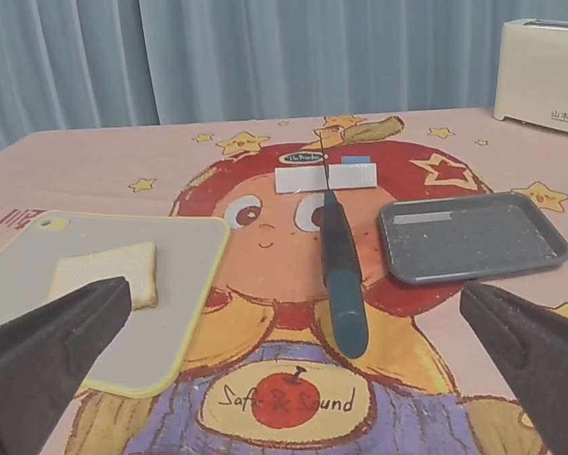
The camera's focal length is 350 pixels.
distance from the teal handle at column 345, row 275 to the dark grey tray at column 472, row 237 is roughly 153 mm
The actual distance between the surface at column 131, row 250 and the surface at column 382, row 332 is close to 227 mm.
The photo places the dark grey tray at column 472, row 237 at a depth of 297 mm.
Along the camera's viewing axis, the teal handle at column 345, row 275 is 217 mm out.
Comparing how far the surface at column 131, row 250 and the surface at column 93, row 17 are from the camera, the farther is the surface at column 93, row 17.
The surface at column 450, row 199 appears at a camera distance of 332 mm.
